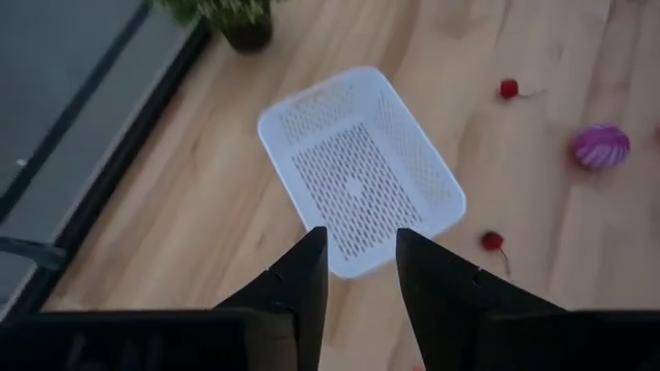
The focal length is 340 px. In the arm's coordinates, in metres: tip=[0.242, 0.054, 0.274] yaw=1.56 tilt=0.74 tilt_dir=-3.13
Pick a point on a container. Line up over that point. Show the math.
Container: pixel (358, 164)
Going straight down, the gripper lands at: (348, 301)
Error right in the image ≈ 0.015 m
Error up in the image ≈ 0.160 m
Image right, in the arm's axes = (cos(yaw), sin(yaw)) = (cos(1.56), sin(1.56)) = (0.011, 1.000)
Image up, in the arm's axes = (-sin(yaw), cos(yaw)) = (-1.000, 0.011)
Move = error right * image right + error up * image up = 0.015 * (0.011, 1.000) + 0.160 * (-1.000, 0.011) = (-0.160, 0.017) m
New position = tip + move = (0.242, 0.054) + (-0.160, 0.017) = (0.082, 0.071) m
Distance to move = sqrt((-0.160)^2 + 0.017^2) = 0.161 m
Lined up to begin with (within 0.02 m)? 0.161 >= 0.02, so no
